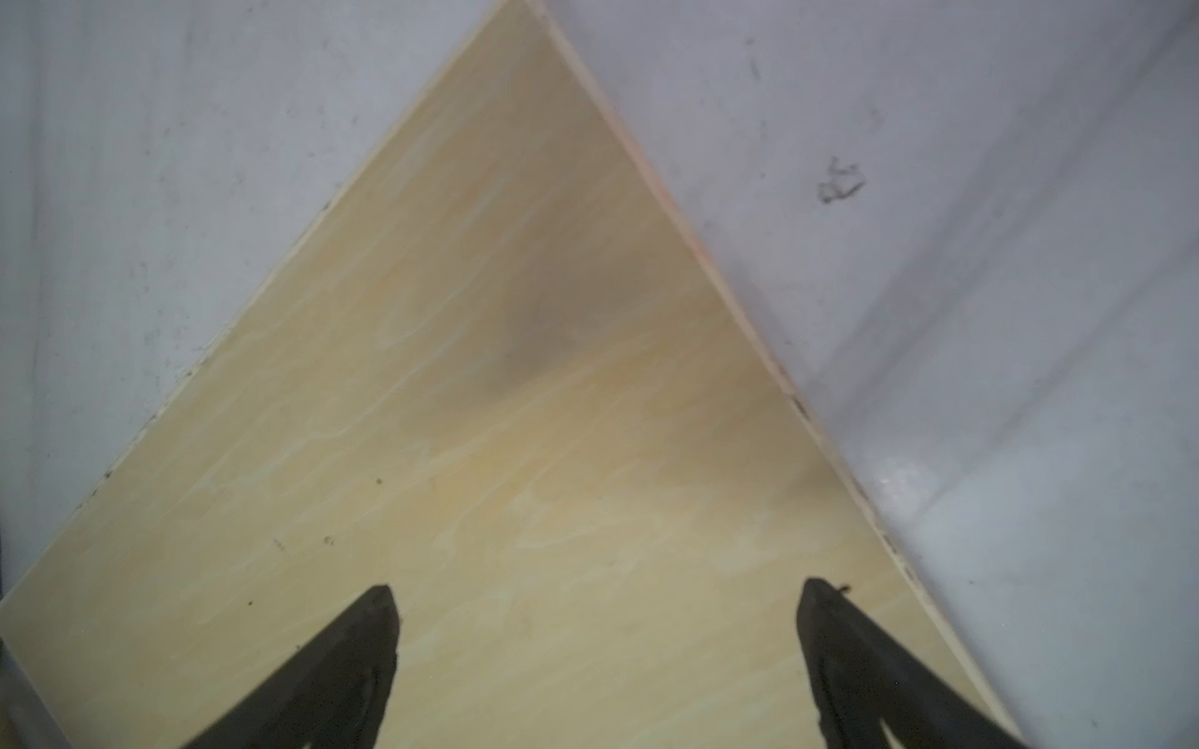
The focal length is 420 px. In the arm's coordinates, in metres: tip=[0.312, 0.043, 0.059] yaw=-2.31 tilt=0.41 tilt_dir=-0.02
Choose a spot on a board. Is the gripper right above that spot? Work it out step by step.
Board: pixel (484, 414)
Spot straight below the gripper: (632, 509)
Error right in the image ≈ -0.052 m
Error up in the image ≈ 0.026 m
Image right, in the arm's axes = (cos(yaw), sin(yaw)) = (cos(-2.31), sin(-2.31)) = (-0.674, -0.739)
Image up, in the arm's axes = (-sin(yaw), cos(yaw)) = (0.739, -0.674)
Move = error right × image right + error up × image up = -0.052 × (-0.674, -0.739) + 0.026 × (0.739, -0.674) = (0.054, 0.021) m
Target = tip + move = (0.312, 0.043) + (0.054, 0.021) = (0.366, 0.064) m
Length of the move = √(0.054² + 0.021²) = 0.058 m
Lined up (within 0.02 m)? 0.058 ≥ 0.02, so no
